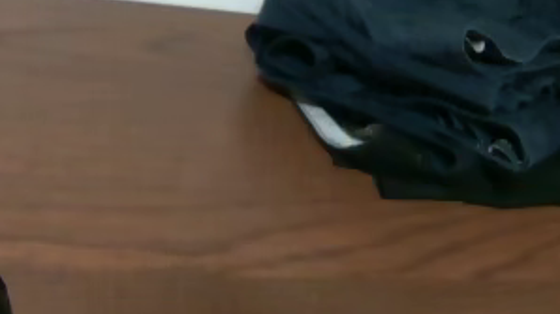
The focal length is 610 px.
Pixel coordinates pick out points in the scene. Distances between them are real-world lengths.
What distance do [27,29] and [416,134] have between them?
34.6cm

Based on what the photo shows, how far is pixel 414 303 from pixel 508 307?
5.6 cm

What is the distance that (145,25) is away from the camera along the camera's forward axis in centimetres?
56.3

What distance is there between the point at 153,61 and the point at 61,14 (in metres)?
0.113

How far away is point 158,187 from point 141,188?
1.0 centimetres

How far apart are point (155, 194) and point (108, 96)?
115mm

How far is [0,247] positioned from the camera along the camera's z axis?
326 mm

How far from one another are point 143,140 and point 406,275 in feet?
0.640

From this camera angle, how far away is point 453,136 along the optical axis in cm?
37.9

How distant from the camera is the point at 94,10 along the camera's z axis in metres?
0.571

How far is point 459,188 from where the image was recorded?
0.406 m

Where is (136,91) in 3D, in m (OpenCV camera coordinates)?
(-0.110, -0.051, 0.469)

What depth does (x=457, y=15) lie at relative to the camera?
465 millimetres

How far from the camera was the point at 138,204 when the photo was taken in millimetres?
368

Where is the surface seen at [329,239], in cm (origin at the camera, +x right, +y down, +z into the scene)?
(3.0, 4.9, 37.0)

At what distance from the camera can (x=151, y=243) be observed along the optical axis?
0.345 m

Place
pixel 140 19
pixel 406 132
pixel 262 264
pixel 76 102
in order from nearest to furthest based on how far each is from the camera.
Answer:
pixel 262 264 → pixel 406 132 → pixel 76 102 → pixel 140 19

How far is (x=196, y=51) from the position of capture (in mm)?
537

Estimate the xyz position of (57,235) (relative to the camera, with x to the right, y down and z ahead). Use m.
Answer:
(-0.119, 0.042, 0.338)

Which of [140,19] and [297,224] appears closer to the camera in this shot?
[297,224]

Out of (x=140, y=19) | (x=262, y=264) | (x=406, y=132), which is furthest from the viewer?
(x=140, y=19)

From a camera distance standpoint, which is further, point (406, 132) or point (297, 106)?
point (297, 106)

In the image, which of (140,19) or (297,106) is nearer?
(297,106)
